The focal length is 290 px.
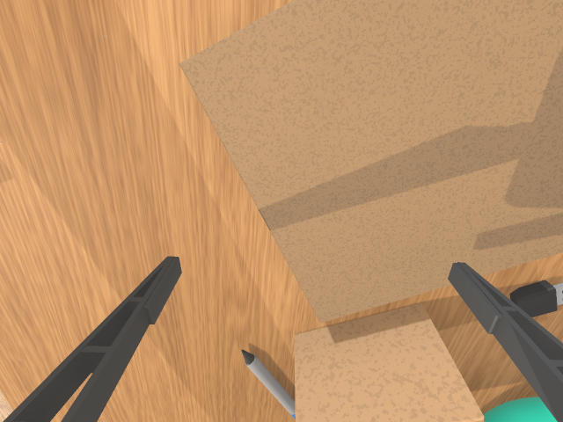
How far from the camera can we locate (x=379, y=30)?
8.9 centimetres

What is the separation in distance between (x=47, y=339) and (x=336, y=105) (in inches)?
9.86

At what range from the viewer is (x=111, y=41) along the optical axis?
4.74 inches

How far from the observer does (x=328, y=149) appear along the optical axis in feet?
0.347

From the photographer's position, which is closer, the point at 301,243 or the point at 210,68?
the point at 210,68

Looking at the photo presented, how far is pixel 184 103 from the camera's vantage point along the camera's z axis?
0.131 meters

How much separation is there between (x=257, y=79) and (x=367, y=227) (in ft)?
0.233

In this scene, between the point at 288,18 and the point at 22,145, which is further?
the point at 22,145

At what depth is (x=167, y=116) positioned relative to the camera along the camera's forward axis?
0.134 meters

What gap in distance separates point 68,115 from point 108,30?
0.145ft

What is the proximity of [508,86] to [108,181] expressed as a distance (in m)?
0.175

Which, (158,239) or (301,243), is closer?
(301,243)

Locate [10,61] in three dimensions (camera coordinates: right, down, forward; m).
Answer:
(-0.117, -0.065, 0.125)

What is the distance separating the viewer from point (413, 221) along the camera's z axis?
0.119 meters

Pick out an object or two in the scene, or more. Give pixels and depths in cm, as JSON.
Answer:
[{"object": "plug", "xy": [538, 298], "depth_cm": 16.7}, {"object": "pen", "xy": [269, 381], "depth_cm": 21.0}, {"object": "box", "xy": [394, 139], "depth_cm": 10.4}]

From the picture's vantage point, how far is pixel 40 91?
13.0cm

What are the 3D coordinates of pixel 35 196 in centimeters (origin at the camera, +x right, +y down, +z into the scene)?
(-13.1, -0.8, 15.4)

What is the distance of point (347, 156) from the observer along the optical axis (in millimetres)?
107
